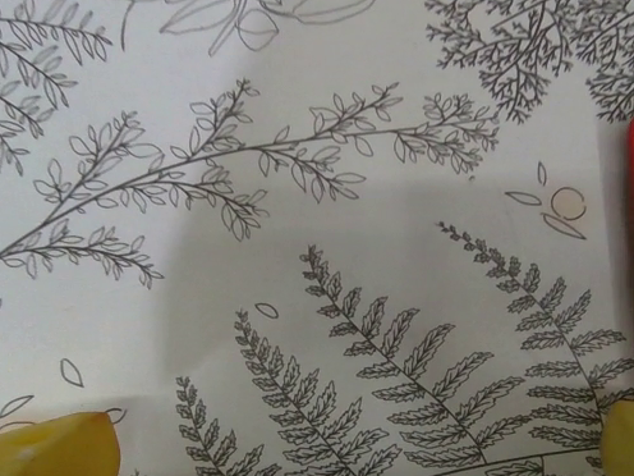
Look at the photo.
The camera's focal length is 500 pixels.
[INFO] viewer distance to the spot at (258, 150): 110 mm
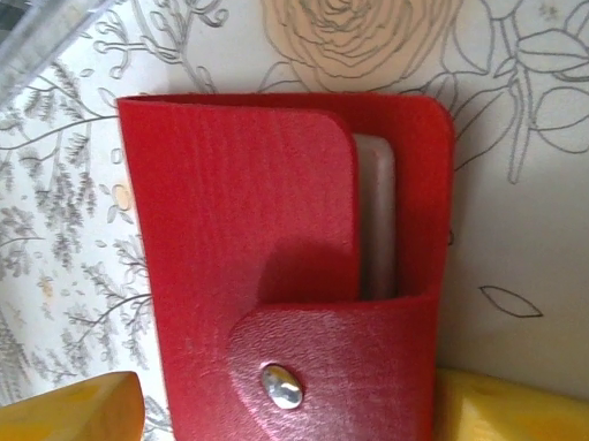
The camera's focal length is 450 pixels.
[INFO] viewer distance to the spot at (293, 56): 89 mm
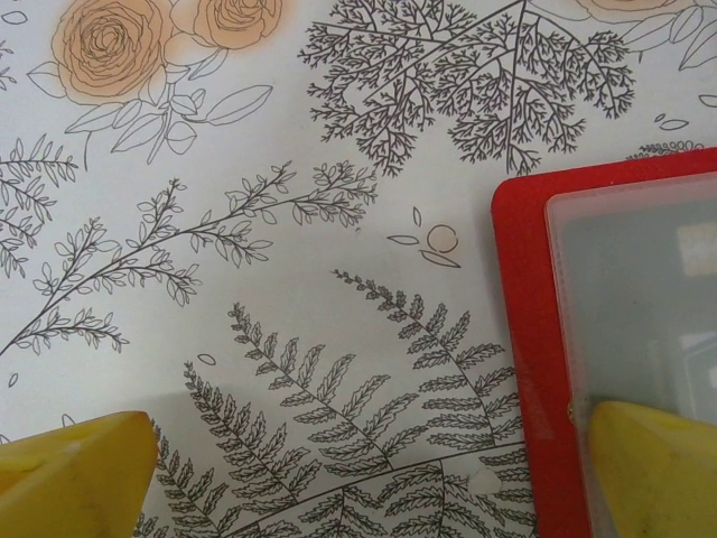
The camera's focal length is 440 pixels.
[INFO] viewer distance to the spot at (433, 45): 116 mm
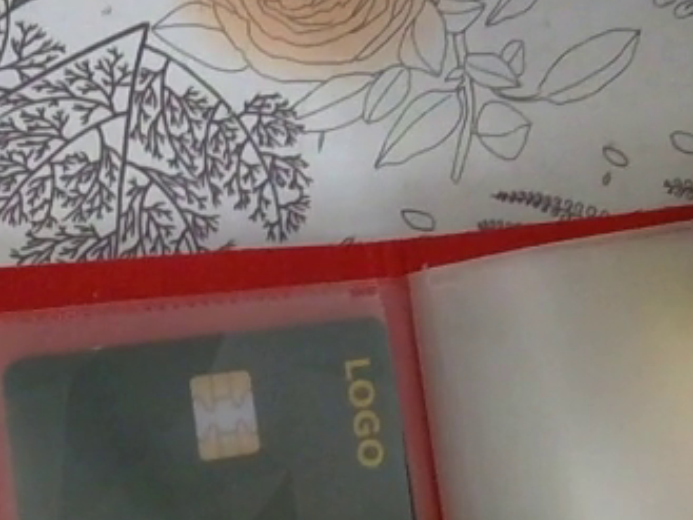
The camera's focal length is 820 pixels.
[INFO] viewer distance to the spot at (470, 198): 134 mm
